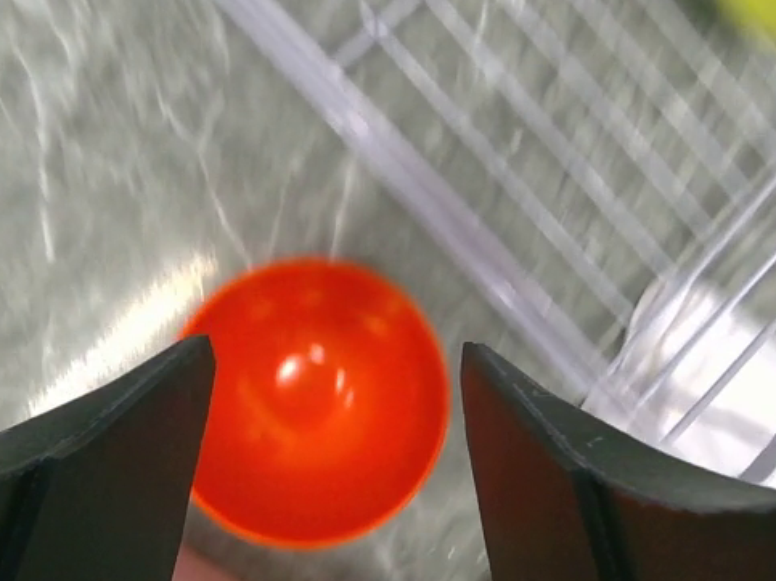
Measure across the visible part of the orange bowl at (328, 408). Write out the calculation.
Physical size: about 11.2 cm
Edges: (310, 259), (327, 545)
Size in pixels = sqrt((327 - 310)^2 + (545 - 259)^2) = 287 px
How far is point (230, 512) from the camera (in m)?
0.24
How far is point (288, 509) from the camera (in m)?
0.25
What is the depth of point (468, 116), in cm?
31.5
